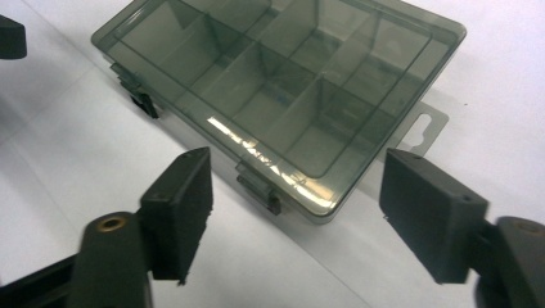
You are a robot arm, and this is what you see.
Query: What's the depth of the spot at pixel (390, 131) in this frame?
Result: Depth: 0.134 meters.
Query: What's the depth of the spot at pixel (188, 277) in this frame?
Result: Depth: 0.165 meters.
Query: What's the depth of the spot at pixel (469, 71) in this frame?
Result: Depth: 0.192 meters.
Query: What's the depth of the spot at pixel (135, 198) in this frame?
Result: Depth: 0.190 meters.
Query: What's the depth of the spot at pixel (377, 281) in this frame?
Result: Depth: 0.150 meters.
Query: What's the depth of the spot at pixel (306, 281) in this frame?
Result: Depth: 0.155 meters.
